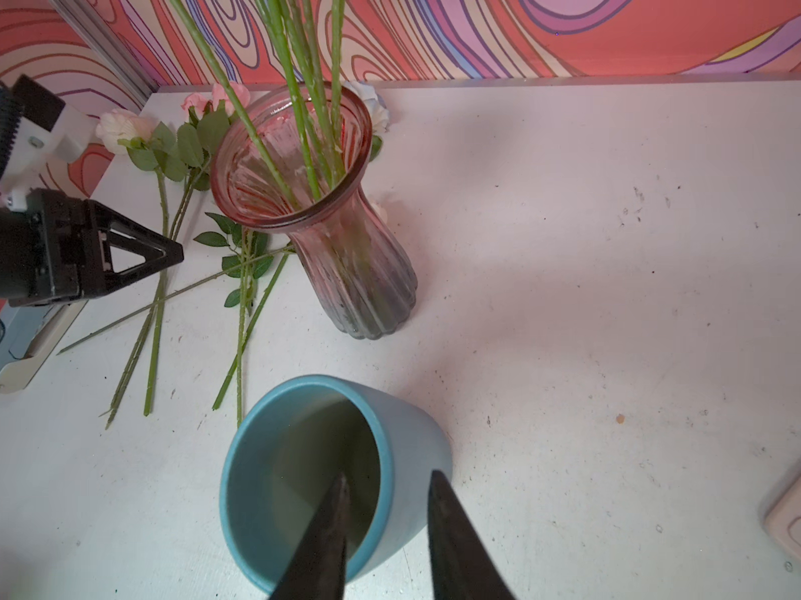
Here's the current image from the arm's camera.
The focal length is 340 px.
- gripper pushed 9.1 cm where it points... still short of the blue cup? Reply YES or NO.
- NO.
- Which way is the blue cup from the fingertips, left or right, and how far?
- 5.4 cm to the left.
